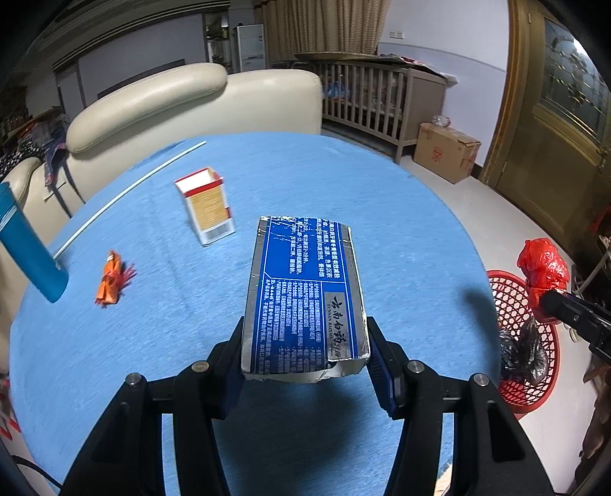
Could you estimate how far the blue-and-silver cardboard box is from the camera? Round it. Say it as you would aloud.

ten centimetres

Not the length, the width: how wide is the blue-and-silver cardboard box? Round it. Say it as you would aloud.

five centimetres

